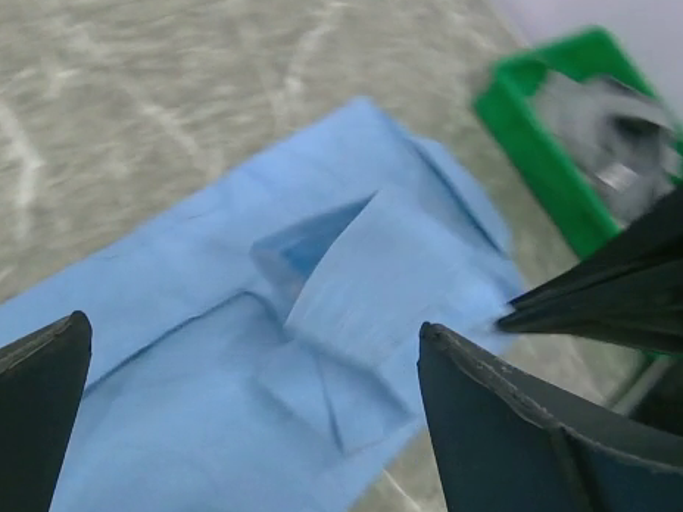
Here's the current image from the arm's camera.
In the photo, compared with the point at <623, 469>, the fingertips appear higher.
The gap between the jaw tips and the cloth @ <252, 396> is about 11.6 in.
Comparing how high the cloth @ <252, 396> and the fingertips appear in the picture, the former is lower.
